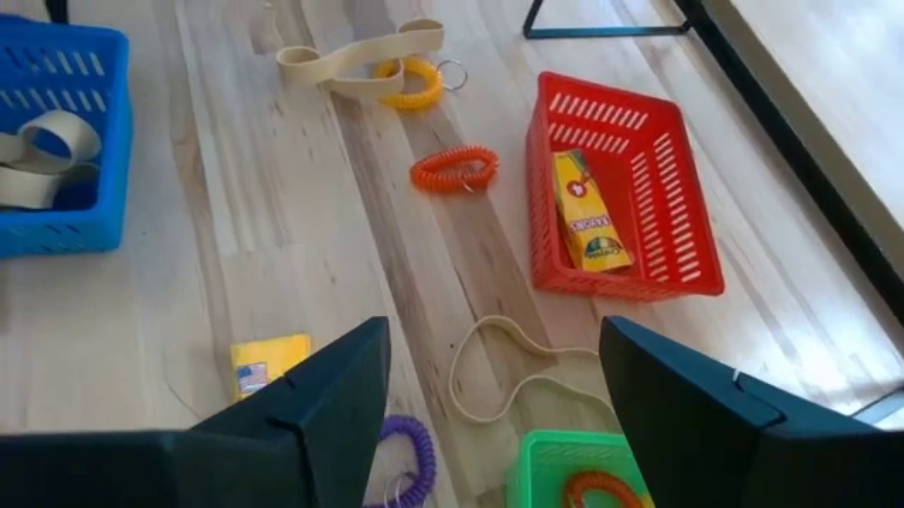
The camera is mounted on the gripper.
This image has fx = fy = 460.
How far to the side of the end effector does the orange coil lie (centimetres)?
About 1.5 centimetres left.
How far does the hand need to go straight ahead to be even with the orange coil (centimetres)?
22.8 centimetres or so.
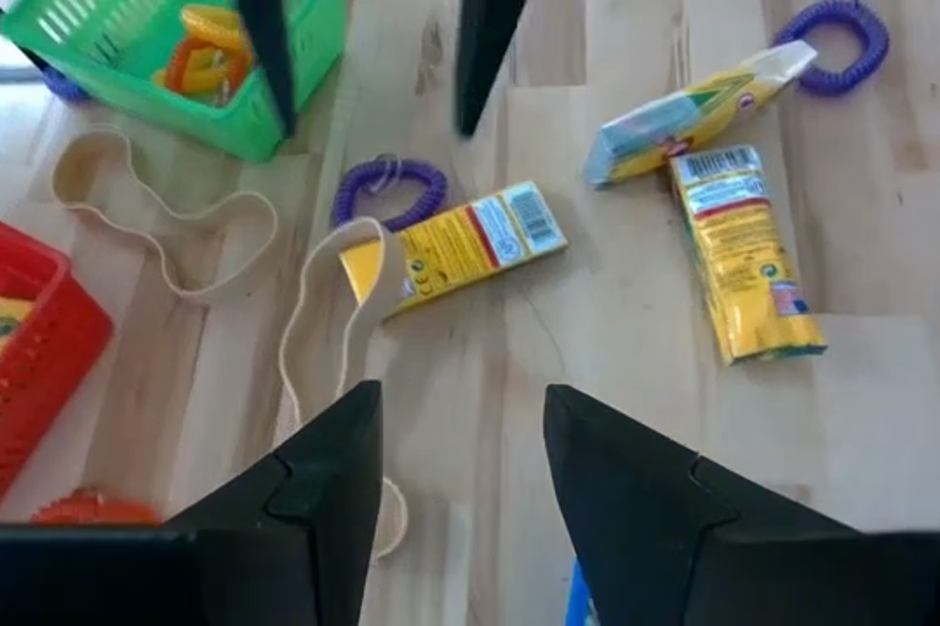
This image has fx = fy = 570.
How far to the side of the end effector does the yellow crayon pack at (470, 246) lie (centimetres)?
About 1.6 centimetres right.
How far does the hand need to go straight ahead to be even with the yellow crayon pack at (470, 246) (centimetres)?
15.0 centimetres or so.
